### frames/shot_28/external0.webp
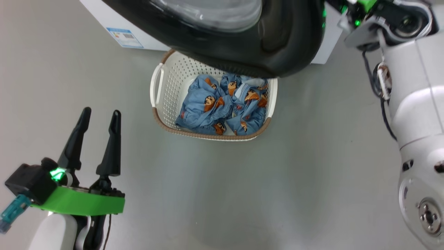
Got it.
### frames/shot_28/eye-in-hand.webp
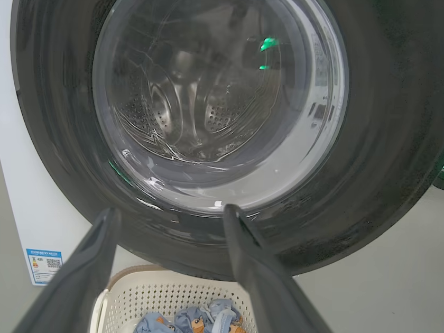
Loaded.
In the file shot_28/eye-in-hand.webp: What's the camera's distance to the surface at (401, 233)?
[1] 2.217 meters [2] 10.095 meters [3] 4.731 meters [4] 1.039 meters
4
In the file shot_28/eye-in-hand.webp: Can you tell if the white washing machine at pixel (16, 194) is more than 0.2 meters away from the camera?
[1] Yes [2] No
1
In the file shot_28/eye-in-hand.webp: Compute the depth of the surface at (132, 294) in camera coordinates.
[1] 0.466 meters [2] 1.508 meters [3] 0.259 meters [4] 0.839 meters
1
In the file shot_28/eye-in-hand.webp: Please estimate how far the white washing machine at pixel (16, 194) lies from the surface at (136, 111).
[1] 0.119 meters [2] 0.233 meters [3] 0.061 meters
2
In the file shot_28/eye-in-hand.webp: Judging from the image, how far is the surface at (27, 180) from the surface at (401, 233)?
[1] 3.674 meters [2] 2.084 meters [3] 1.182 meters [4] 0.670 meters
3
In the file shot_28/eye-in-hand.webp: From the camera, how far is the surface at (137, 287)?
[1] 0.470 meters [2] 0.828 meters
1
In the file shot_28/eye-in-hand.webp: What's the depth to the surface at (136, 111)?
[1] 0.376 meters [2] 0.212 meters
1
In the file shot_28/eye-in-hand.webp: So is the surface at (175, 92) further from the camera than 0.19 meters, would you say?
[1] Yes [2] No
1
